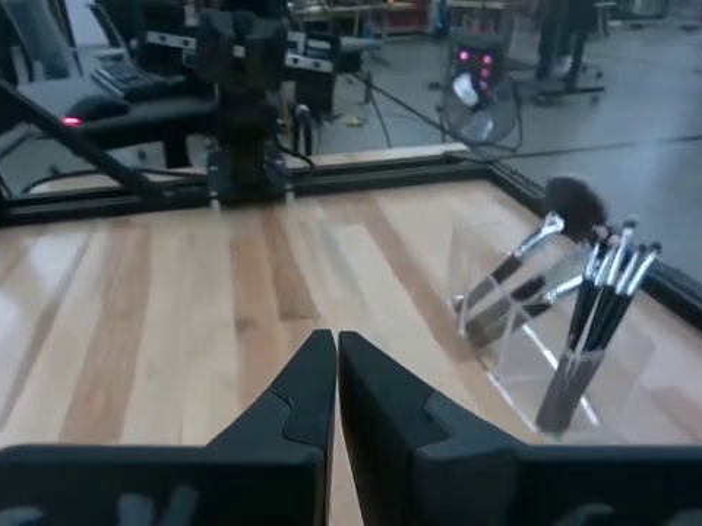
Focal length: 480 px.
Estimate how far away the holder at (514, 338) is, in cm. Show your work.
Physical span ≈ 19.4 cm
Edges: (455, 230), (622, 420)
Span in pixels = sqrt((622 - 455)^2 + (420 - 230)^2) = 253 px
Depth = focal length * physical span / span in pixels = 480 * 19.4 / 253 = 36.8 cm
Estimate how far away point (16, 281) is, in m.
0.530
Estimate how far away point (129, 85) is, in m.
0.949
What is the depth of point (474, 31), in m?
4.124
